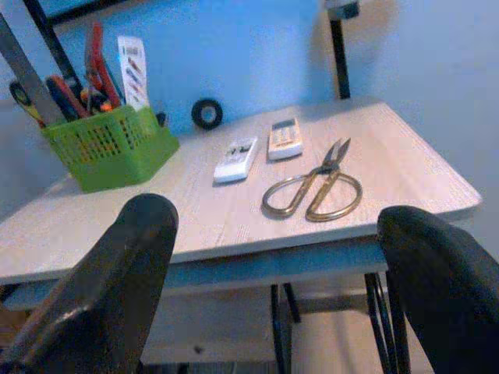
A grasp on the tape roll requires a jaw opening of about 6.6 cm.
Ranking the tape roll and the green basket by depth, the farther comes out as the tape roll.
